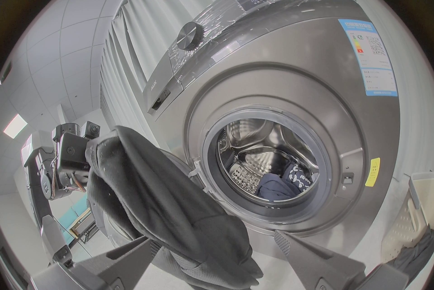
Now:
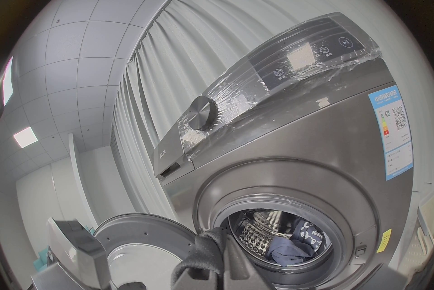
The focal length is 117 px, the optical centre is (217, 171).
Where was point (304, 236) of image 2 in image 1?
[293, 179]
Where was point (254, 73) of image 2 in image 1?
[235, 1]
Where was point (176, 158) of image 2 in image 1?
[166, 83]
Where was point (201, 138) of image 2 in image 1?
[189, 58]
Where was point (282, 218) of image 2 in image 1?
[273, 163]
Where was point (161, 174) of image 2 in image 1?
[153, 107]
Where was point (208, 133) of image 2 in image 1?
[195, 52]
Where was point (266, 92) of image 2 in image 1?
[243, 12]
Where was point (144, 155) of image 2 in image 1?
[136, 108]
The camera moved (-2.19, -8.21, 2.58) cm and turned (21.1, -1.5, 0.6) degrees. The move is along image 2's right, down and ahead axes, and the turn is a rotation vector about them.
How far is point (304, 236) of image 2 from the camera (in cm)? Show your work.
Match in image 1: (293, 179)
Lens distortion: too large to triangulate
Depth ≈ 37.8 cm
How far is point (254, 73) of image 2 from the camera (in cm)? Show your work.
Match in image 1: (235, 1)
Lens distortion: too large to triangulate
Depth ≈ 12.6 cm
